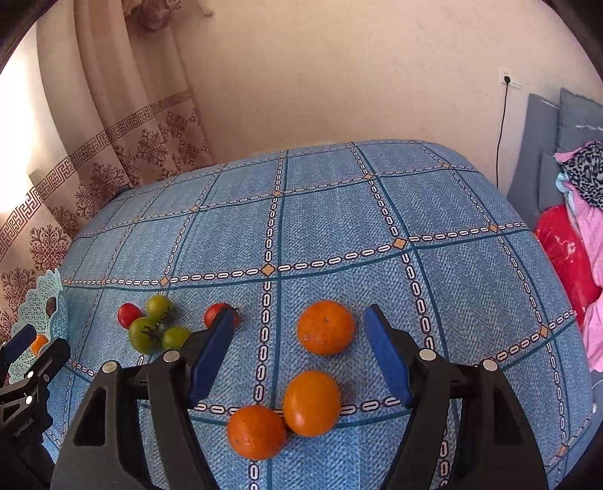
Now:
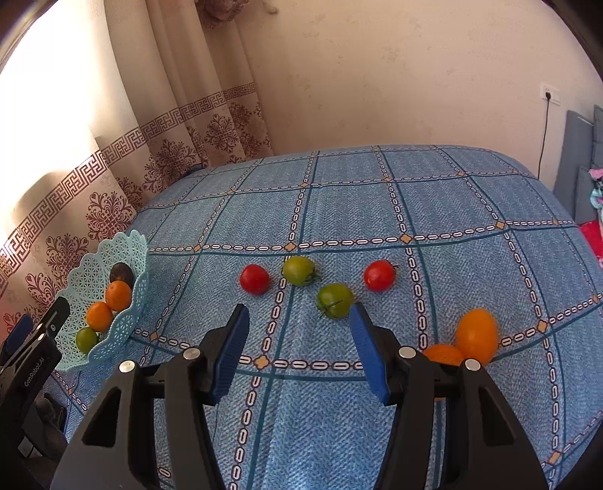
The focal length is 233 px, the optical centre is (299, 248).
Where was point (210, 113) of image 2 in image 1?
[139, 128]
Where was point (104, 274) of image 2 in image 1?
[44, 307]
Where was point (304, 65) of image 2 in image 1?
[238, 66]
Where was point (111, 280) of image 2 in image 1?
[47, 313]
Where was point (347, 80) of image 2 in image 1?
[282, 78]
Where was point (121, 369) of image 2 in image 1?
on the gripper
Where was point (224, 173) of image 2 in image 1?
[140, 196]
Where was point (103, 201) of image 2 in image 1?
[41, 235]
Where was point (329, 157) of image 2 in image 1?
[231, 170]
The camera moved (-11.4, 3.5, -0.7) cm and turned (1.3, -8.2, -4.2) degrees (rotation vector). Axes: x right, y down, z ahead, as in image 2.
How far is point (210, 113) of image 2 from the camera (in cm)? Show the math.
Same point in image 1: (139, 128)
Lens distortion: too large to triangulate
Depth ≈ 62.9 cm
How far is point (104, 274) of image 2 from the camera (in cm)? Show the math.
Same point in image 1: (44, 307)
Lens distortion: too large to triangulate
Depth ≈ 26.7 cm
